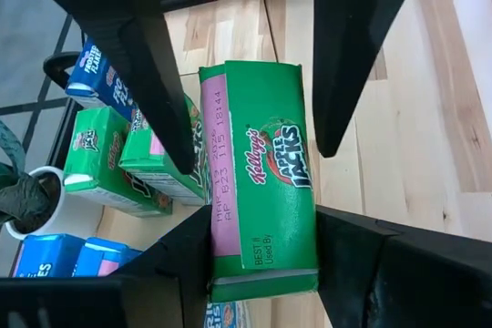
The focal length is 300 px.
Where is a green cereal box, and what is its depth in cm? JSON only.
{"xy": [253, 107], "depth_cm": 9.2}
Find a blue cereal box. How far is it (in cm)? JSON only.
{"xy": [50, 251], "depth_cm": 22.2}
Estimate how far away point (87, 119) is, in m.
0.259
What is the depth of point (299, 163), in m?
0.088
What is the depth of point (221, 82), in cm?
9.4
